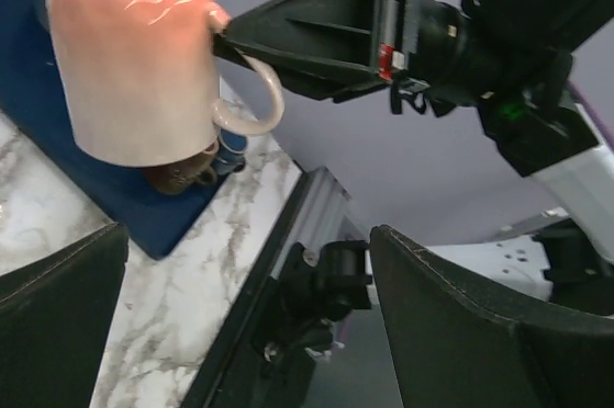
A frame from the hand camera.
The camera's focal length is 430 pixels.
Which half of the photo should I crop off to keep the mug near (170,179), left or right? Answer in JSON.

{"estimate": "right"}

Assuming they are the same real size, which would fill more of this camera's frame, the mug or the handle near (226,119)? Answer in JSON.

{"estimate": "the handle"}

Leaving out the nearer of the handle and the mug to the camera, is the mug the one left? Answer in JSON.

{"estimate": "yes"}

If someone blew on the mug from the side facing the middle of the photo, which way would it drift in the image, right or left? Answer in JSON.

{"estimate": "left"}

